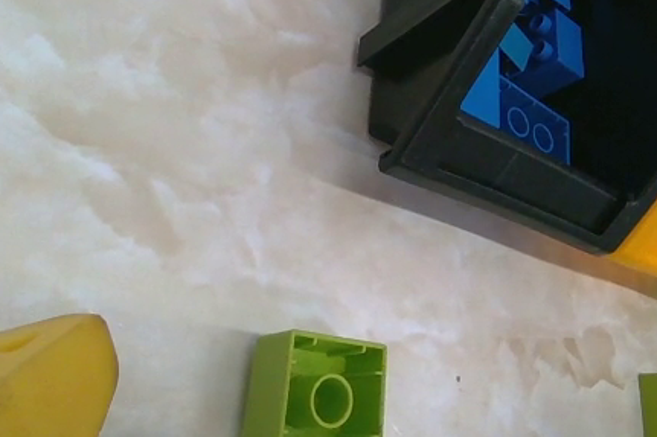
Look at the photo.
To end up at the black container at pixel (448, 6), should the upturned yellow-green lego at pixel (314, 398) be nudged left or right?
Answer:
Right.
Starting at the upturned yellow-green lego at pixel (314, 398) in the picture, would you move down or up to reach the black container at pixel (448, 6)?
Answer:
Up.
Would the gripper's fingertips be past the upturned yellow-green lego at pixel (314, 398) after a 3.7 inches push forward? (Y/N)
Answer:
Y.
